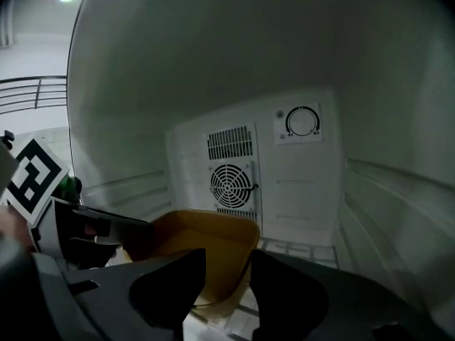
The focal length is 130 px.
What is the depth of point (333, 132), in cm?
12.5
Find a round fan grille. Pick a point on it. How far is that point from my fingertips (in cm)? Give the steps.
Where the fingertips would meet: pixel (218, 248), depth ≈ 10.7 cm
Round fan grille: pixel (232, 184), depth ≈ 21.4 cm
Forward = object depth - fingertip depth = 21.4 - 10.7 = 10.7 cm
Right of the fingertips ≈ 1.7 cm
Down from the fingertips ≈ -6.0 cm
Straight-line distance = √(forward² + right² + down²) = √(10.7² + 1.7² + (-6.0)²) = 12.4 cm
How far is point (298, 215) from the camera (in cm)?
18.0
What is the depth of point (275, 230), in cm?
20.7
